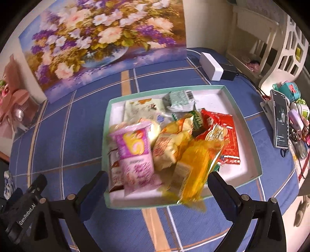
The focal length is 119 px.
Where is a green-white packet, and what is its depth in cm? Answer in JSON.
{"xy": [180, 99], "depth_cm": 22.8}
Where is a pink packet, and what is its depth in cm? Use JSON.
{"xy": [136, 153], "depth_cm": 15.7}
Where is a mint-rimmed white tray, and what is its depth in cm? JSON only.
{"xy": [240, 124], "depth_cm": 22.1}
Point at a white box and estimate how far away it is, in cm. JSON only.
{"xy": [211, 66], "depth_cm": 27.7}
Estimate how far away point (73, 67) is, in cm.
28.7
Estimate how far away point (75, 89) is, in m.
0.358
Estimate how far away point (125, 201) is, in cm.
18.9
